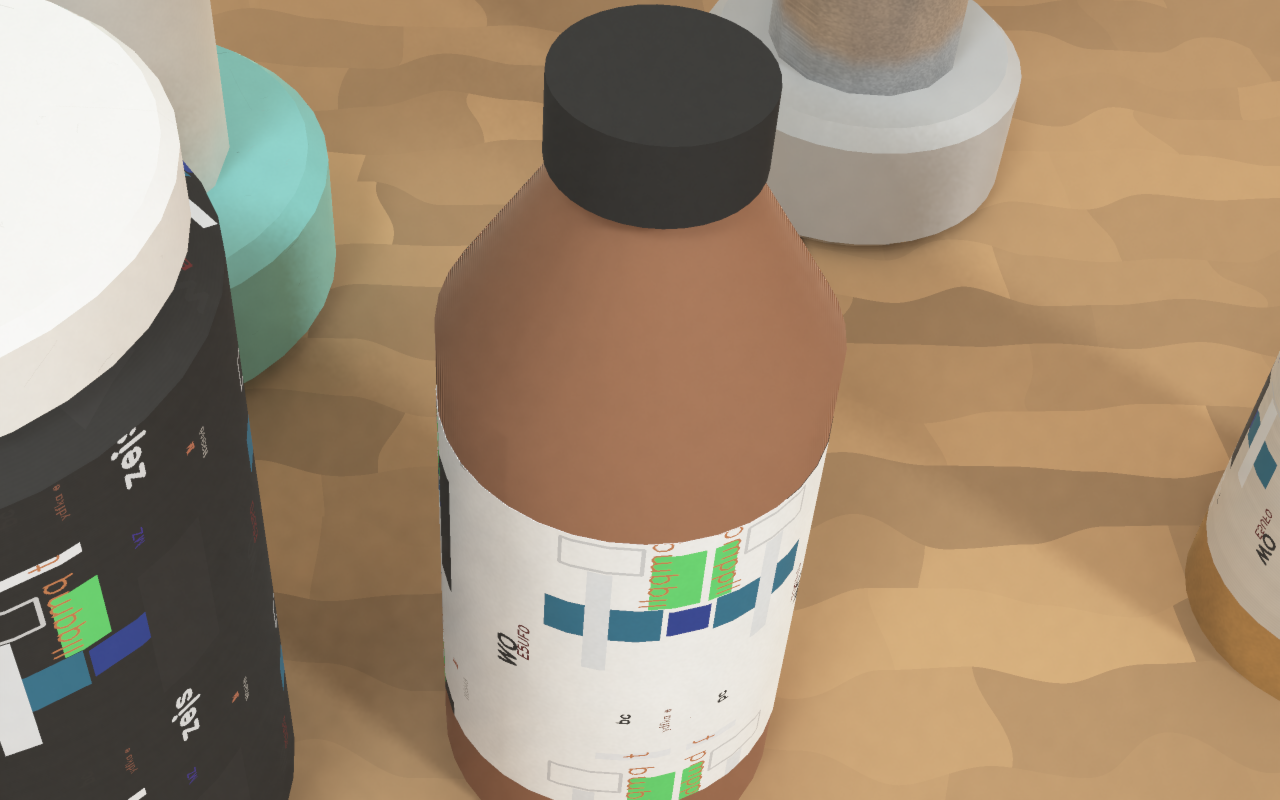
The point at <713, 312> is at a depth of 23 centimetres.
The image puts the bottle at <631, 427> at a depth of 23 centimetres.
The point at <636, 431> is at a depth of 23 centimetres.
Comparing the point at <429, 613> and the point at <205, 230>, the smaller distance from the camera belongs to the point at <205, 230>.
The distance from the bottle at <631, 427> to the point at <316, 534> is 14 centimetres.
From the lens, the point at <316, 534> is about 35 centimetres away.
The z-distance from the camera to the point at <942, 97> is 40 centimetres.
